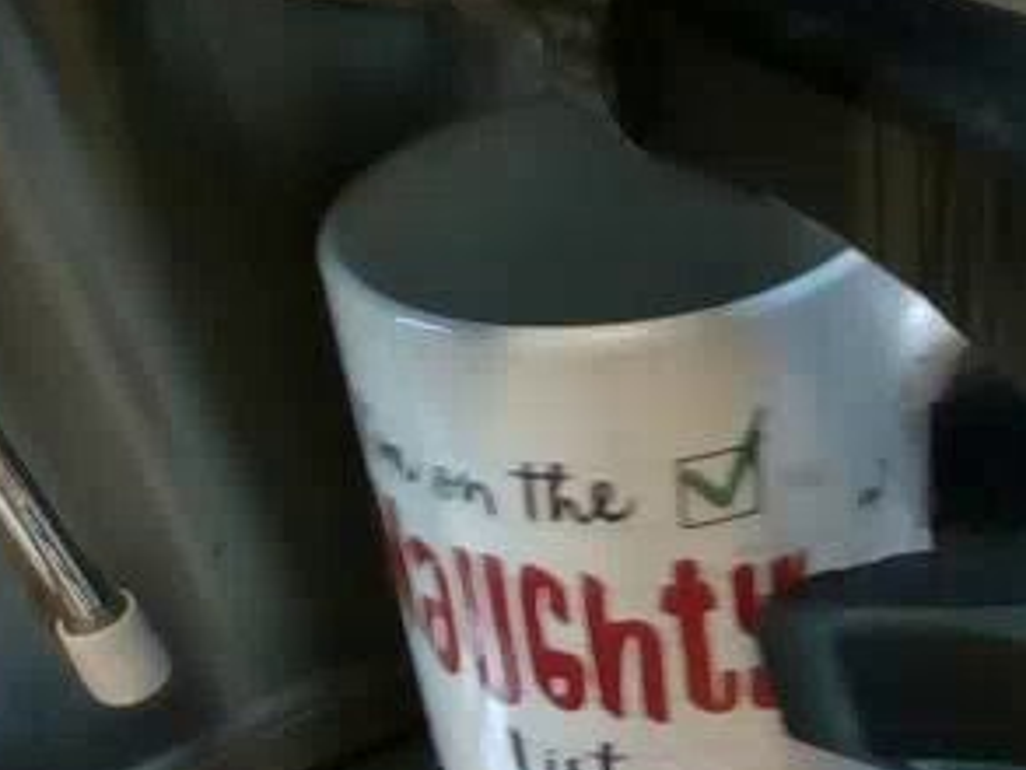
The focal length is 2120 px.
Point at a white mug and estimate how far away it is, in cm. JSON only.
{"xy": [642, 404], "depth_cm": 27.2}
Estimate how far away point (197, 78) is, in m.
0.300
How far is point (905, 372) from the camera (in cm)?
29.3
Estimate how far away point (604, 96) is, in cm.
22.5
